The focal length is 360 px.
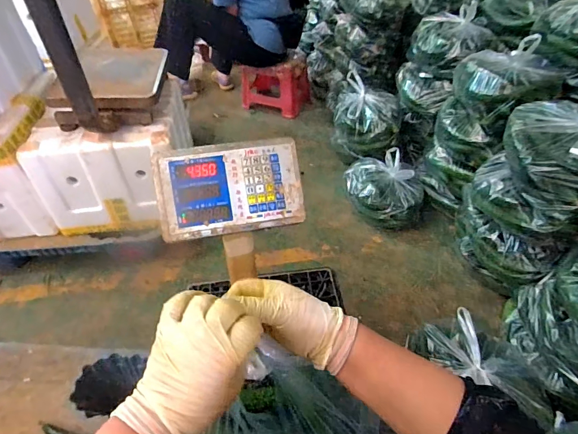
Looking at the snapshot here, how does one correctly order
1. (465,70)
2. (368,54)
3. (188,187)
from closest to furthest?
(188,187)
(465,70)
(368,54)

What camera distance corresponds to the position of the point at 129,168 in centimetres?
102.4

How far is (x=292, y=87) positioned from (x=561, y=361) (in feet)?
5.43

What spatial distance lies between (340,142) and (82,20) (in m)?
1.59

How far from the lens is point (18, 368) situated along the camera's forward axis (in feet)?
2.80

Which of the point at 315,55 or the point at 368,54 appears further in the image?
the point at 315,55

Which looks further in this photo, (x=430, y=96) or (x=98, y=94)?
(x=430, y=96)

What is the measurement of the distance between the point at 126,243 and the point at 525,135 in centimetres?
119.7

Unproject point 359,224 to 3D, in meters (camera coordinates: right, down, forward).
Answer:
(0.262, 0.028, 1.353)

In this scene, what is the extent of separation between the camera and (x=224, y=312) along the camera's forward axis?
30.0 cm

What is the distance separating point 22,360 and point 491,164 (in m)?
1.35

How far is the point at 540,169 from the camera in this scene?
842 millimetres

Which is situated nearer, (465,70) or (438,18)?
(465,70)

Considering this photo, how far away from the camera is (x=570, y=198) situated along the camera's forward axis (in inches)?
32.55

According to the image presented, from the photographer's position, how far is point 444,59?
1.34 metres

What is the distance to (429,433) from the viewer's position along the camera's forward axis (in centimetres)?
33.1

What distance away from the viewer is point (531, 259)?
0.97 meters

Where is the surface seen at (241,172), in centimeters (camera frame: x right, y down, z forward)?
(-8.0, -7.4, 60.9)

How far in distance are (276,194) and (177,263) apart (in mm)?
770

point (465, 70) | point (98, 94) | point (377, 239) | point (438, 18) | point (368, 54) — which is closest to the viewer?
point (98, 94)

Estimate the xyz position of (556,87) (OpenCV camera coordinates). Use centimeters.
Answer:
(74.5, -35.8, 102.2)

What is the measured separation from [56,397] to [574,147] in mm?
1295

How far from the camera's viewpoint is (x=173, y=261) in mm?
1252
